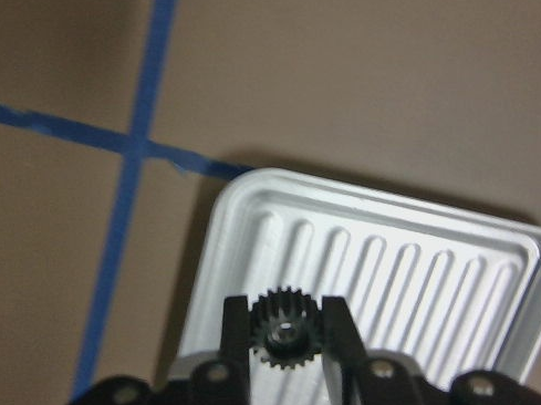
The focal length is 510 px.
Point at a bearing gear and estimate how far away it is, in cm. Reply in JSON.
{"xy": [284, 318], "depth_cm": 14.3}
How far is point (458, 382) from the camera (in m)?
0.10
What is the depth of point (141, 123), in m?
0.24
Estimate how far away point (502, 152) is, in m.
0.27
